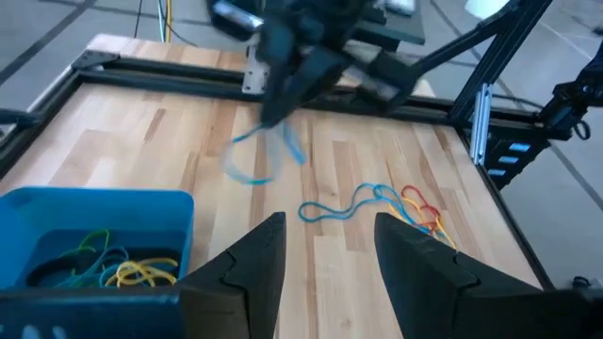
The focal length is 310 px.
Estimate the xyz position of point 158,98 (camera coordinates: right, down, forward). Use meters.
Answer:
(-0.262, -0.133, 0.547)

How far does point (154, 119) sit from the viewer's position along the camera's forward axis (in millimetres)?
508

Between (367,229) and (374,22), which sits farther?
(374,22)

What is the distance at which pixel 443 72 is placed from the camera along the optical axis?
2.536m

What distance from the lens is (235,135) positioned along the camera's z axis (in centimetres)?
51.6

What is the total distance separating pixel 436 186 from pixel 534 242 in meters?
1.459

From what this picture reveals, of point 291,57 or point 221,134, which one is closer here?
point 291,57

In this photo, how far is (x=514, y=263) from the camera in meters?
0.434

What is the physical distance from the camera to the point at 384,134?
58.5 centimetres

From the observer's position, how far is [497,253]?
0.439 meters

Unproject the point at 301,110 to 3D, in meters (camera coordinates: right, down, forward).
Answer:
(-0.004, -0.120, 0.593)

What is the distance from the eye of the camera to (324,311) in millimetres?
346

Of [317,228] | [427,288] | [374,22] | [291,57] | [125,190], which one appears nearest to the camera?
[427,288]

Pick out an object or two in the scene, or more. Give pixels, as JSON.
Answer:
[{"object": "thin rubber band", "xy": [256, 155]}]

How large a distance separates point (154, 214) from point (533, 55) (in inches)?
154.68

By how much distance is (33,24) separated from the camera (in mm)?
2162

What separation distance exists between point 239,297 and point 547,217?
2.143 m

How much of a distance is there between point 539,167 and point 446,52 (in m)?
1.952
